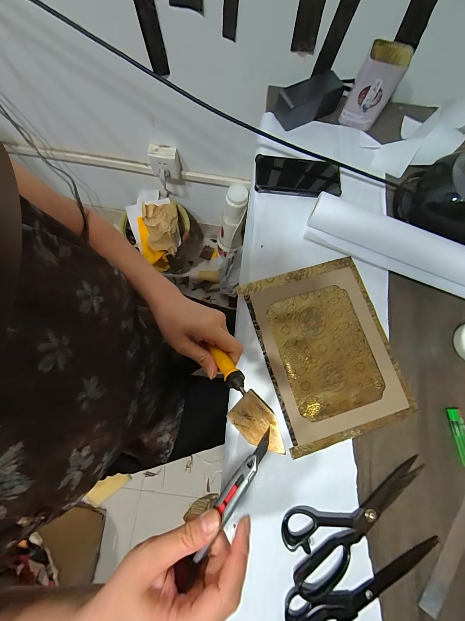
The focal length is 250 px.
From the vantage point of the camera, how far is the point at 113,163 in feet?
2.828

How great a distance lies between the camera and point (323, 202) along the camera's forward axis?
1.452ft

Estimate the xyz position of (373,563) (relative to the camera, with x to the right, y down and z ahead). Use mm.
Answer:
(198, 356, 359)

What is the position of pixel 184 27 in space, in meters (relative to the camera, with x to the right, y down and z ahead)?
(-0.098, -0.573, 0.498)

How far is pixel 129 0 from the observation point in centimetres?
45.6

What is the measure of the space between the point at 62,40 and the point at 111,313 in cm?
69.9

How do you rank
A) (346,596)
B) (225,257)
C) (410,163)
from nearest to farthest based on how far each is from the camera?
(346,596)
(410,163)
(225,257)

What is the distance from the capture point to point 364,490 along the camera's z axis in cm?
37.7

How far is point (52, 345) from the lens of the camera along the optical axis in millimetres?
214

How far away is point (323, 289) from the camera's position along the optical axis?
446mm

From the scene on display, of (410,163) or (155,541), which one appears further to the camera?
(410,163)

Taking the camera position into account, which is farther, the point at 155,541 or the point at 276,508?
the point at 276,508

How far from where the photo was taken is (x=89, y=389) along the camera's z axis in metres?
0.247

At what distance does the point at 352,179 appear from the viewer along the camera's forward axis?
50.7 cm

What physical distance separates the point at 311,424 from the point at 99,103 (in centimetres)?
94.3

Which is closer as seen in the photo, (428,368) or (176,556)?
(176,556)

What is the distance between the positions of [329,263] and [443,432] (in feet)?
1.070

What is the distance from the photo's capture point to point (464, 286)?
0.449 metres

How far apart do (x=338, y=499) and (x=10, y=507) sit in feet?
1.286

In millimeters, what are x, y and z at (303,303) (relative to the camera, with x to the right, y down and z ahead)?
(123, -12, 440)

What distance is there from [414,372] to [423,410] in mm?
60

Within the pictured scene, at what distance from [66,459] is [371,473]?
41.0 cm

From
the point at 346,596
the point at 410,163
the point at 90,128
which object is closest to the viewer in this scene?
the point at 346,596
